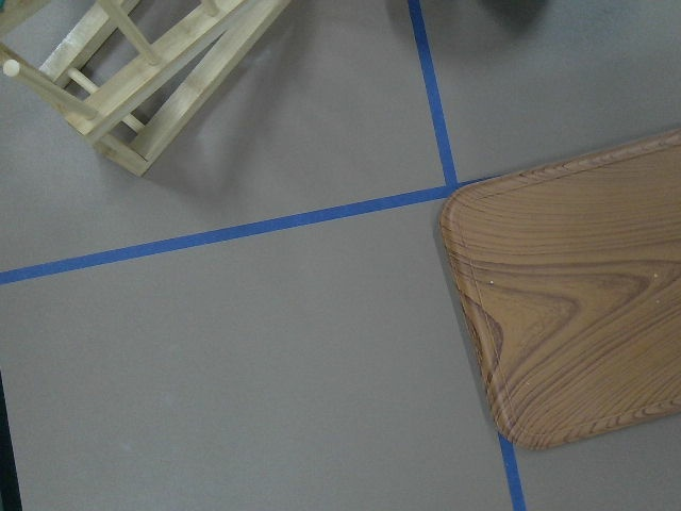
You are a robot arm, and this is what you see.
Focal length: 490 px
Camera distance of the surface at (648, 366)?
0.389 meters

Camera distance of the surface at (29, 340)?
0.411 meters

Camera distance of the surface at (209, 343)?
0.409 meters

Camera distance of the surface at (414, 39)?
0.423 meters

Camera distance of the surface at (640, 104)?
0.414 meters

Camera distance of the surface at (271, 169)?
0.417 meters

